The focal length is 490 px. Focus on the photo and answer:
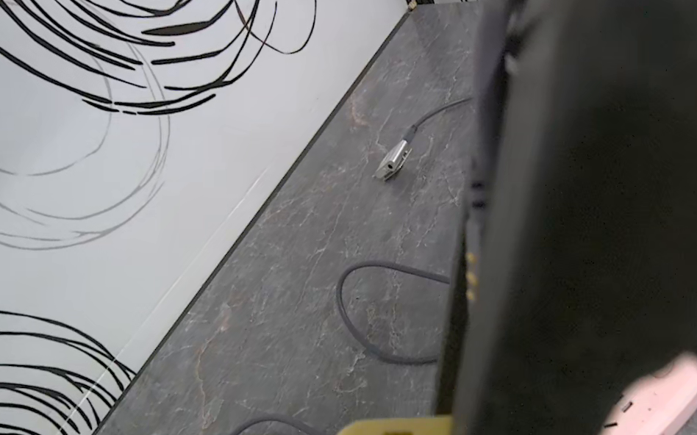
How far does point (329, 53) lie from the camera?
2.332 feet

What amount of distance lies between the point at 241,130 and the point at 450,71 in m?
0.255

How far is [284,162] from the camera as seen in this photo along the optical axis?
67.5cm

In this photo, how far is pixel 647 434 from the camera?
0.779 feet

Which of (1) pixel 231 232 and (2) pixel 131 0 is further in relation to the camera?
(1) pixel 231 232

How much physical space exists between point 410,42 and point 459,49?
0.088 m

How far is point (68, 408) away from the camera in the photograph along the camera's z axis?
0.527m

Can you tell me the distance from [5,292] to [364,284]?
0.305 metres

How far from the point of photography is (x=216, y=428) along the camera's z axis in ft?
1.421

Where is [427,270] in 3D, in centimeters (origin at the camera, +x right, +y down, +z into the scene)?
(7.2, 4.4, 43.2)

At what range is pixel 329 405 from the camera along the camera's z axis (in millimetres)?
391

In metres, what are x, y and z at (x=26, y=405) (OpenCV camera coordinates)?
(-0.287, 0.166, 0.506)

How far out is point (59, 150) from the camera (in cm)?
51.7

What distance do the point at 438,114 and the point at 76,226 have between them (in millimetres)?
372

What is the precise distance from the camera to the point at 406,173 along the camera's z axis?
534 millimetres

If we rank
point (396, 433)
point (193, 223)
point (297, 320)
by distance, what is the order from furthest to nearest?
point (193, 223) > point (297, 320) > point (396, 433)

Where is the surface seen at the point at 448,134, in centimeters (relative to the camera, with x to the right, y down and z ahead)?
(11.1, -8.3, 54.2)

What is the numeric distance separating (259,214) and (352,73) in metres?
0.252

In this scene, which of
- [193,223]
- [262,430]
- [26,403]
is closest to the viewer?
[262,430]

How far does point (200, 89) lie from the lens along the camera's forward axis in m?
0.600

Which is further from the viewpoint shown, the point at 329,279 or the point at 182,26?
the point at 182,26

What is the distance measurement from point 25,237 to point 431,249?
354 mm
